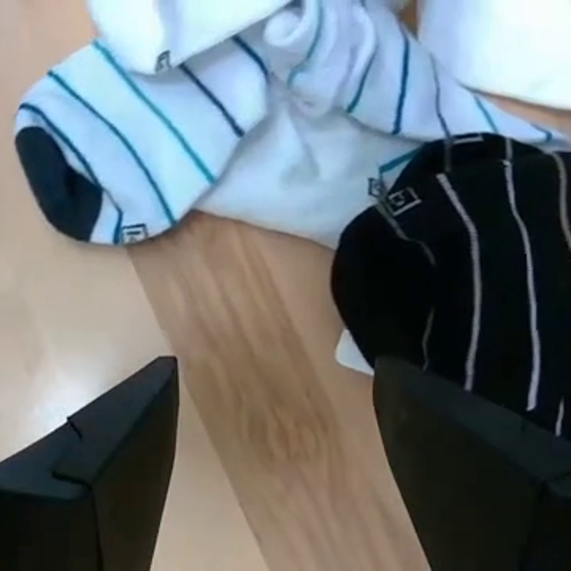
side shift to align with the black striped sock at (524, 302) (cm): 8.4 to the right
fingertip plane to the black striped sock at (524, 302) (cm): 5.5
